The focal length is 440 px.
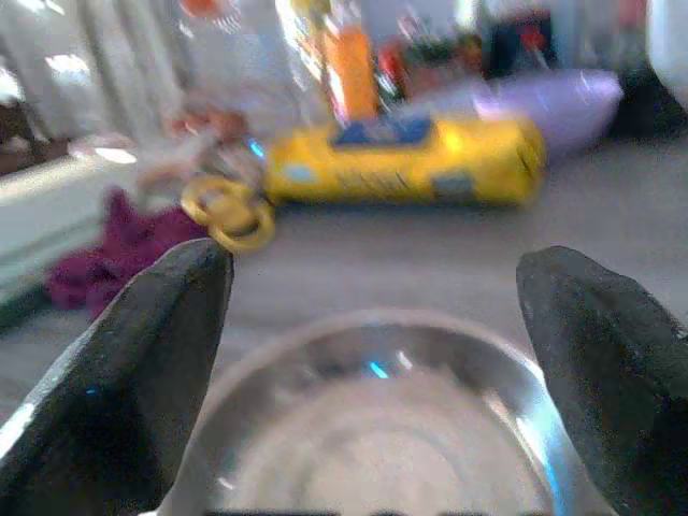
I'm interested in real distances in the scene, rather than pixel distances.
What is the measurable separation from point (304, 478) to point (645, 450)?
0.139 meters

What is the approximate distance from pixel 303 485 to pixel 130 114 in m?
1.024

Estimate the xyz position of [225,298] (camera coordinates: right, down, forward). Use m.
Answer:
(-0.026, 0.010, 0.096)

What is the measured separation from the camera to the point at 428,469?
0.546 feet

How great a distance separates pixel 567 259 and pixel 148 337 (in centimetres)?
7.7

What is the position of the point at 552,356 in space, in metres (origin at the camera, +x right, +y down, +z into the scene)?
(0.042, 0.021, 0.087)

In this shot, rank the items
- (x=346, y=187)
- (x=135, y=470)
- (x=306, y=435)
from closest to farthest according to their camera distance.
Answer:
(x=135, y=470), (x=306, y=435), (x=346, y=187)

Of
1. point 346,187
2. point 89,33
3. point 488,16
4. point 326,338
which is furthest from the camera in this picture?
point 89,33

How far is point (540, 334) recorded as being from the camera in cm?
9.2

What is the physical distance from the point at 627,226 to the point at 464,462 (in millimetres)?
238

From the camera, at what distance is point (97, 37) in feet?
2.995

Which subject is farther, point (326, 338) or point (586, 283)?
point (326, 338)

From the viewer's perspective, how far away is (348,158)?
38.3cm

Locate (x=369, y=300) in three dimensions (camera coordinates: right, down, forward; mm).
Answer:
(16, 31, 274)

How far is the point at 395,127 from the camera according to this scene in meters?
0.409

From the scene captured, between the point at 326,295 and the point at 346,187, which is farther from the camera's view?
the point at 346,187

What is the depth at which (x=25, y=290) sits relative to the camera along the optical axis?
324 millimetres

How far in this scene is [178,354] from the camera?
7.0 centimetres

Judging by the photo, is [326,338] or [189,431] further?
[326,338]

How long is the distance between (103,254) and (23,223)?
0.095 m

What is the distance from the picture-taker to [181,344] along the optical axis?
0.071 m

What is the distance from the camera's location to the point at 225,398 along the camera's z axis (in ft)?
0.680

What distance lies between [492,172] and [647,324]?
29.8cm
